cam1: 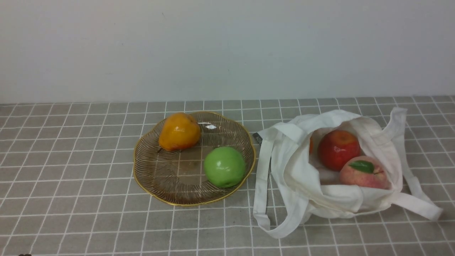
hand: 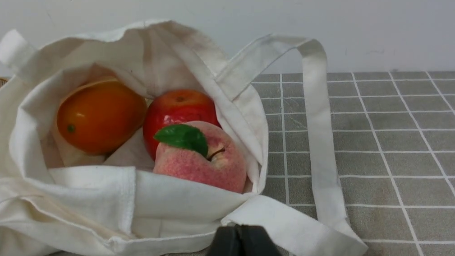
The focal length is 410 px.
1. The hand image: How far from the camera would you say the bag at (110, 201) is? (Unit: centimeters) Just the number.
24.7
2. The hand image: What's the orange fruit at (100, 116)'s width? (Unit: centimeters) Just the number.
6.6
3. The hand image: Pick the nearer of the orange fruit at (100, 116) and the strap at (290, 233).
strap
